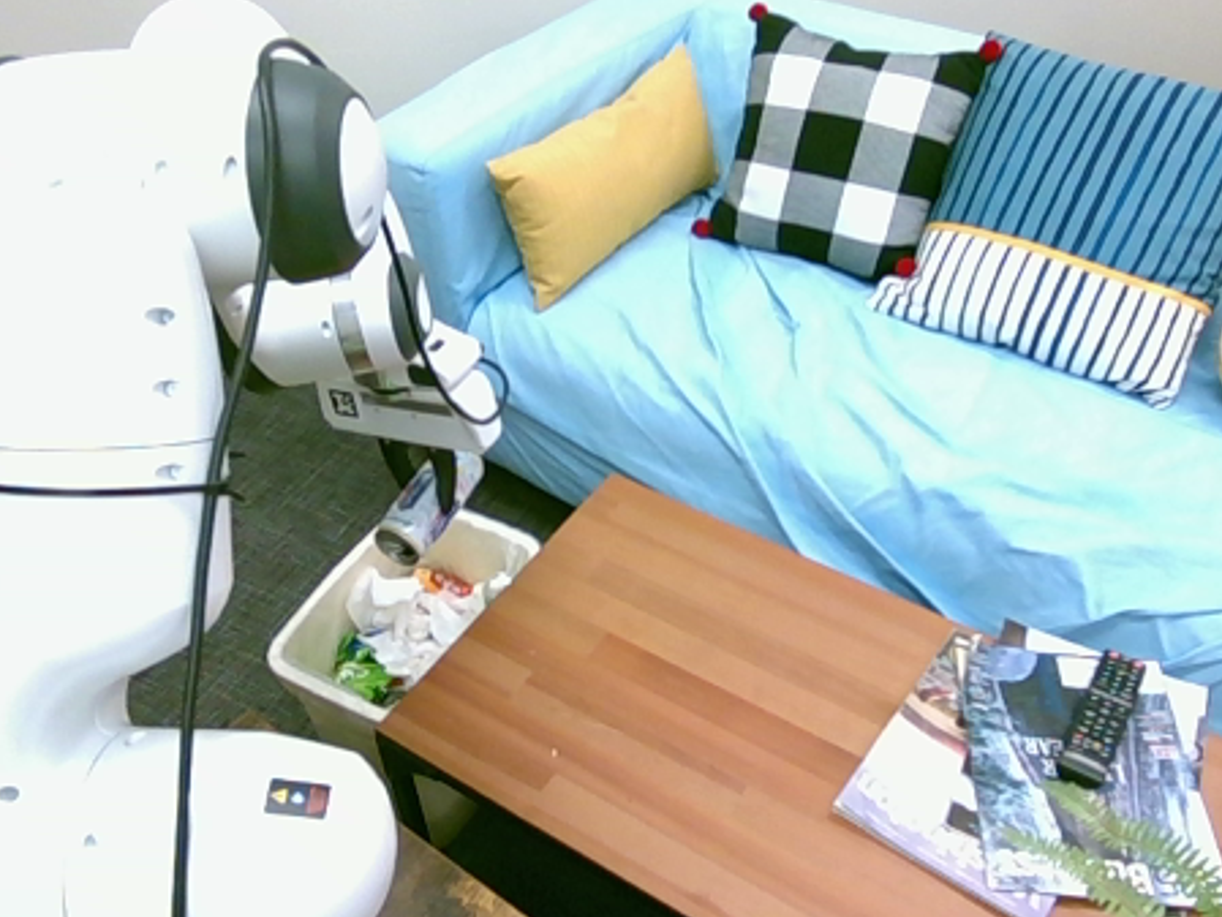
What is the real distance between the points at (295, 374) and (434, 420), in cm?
17.9
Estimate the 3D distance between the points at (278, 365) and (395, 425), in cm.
20.4
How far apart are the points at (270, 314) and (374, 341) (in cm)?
8.4
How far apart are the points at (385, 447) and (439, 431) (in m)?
0.092
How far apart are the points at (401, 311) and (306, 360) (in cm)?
8.9
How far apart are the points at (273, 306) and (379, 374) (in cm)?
15.4
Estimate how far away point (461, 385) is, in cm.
102.6
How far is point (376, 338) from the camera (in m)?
0.899
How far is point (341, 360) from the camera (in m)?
0.908
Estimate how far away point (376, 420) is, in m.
1.098
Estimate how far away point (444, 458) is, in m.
1.118
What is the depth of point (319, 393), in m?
1.112
